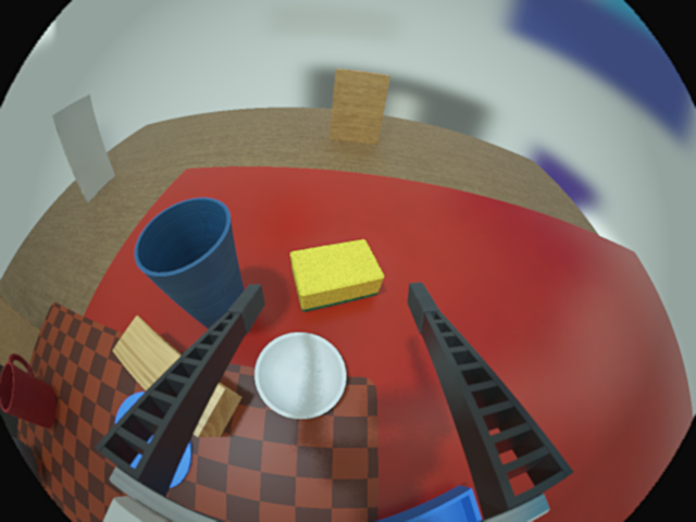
distance from the cup at 184,246 to the surface at 264,213 = 162 mm
line length the block at 156,360 to the sponge at 335,274 = 189 mm
the cup at 184,246 distance from lens = 186 mm
measured depth of the sponge at 335,274 = 232 mm
true distance the bowl at 300,375 to the surface at 405,270 = 178 mm
the bowl at 300,375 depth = 192 mm
